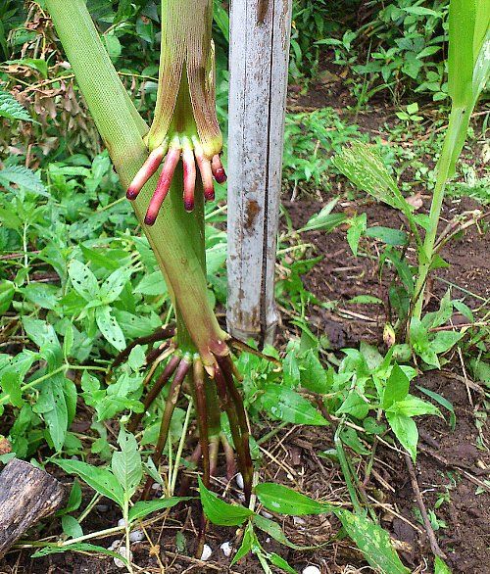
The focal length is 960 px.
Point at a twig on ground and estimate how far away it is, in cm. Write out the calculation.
Location: (422, 509)
Endpoints: (405, 454), (440, 557)
Size in the image = sqrt((440 - 405)^2 + (557 - 454)^2) = 109 px
Physical size: about 7.5 cm
Distance from the camera = focal length * physical size / size in the image = 960 * 7.5 / 109 = 66.1 cm
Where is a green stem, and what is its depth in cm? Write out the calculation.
Location: (437, 202)
Endpoints: (414, 315), (459, 108)
Size in the image = sqrt((459 - 414)^2 + (315 - 108)^2) = 212 px
Physical size: about 15.6 cm
Distance from the camera = focal length * physical size / size in the image = 960 * 15.6 / 212 = 70.6 cm
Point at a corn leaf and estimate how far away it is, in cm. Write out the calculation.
Location: (370, 175)
Endpoints: (343, 148), (414, 223)
Size in the image = sqrt((414 - 343)^2 + (223 - 148)^2) = 103 px
Physical size: about 7.5 cm
Distance from the camera = focal length * physical size / size in the image = 960 * 7.5 / 103 = 69.9 cm
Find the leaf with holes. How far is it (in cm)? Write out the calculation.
Location: (54, 408)
Endpoints: (51, 377), (58, 451)
Size in the image = sqrt((58 - 51)^2 + (451 - 377)^2) = 74 px
Physical size: about 5.1 cm
Distance from the camera = focal length * physical size / size in the image = 960 * 5.1 / 74 = 66.2 cm
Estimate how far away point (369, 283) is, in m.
0.872
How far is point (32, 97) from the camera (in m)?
0.855
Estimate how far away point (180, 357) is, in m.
0.636
